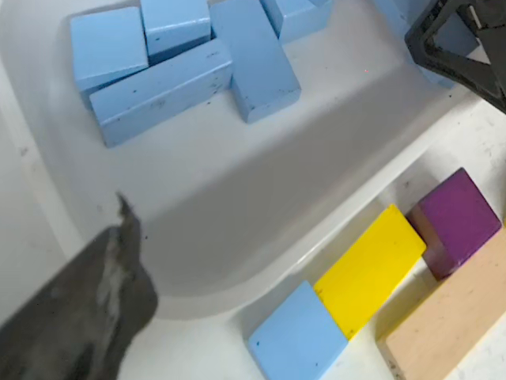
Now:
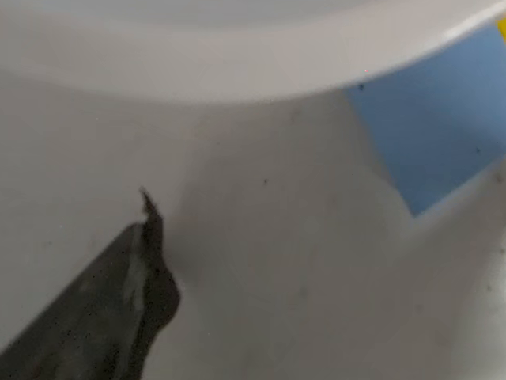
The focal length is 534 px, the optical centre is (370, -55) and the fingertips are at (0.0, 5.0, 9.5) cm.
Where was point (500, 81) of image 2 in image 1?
[320, 321]
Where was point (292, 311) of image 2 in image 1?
out of view
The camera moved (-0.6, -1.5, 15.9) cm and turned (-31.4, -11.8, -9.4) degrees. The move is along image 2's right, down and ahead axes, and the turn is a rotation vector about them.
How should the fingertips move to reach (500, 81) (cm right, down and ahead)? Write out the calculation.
Match in image 1: (320, 321)
Lens distortion: small, but non-square pixels can throw off triangulation
Depth by eye ≈ 10.0 cm
Right of the camera = (x - centre x) × depth / focal length = (500 - 370) × 10.0 / 534 = 2.4 cm
Down from the camera = (y - centre y) × depth / focal length = (81 - (-55)) × 10.0 / 534 = 2.5 cm
Offset = (right, down, depth) - fingertips = (2.4, 2.5, 10.0) - (0.0, 5.0, 9.5) = (2.4, -2.5, 0.5) cm
Is that point where the fingertips would close? no
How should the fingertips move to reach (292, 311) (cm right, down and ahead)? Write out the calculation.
Match in image 1: out of view, so can't triangulate
Depth by eye ≈ 10.5 cm
Right of the camera ≈ -1.5 cm
Down from the camera ≈ 6.7 cm
Offset = (right, down, depth) - fingertips = (-1.5, 6.7, 10.5) - (0.0, 5.0, 9.5) = (-1.5, 1.7, 1.0) cm
Is that point where the fingertips would close? no
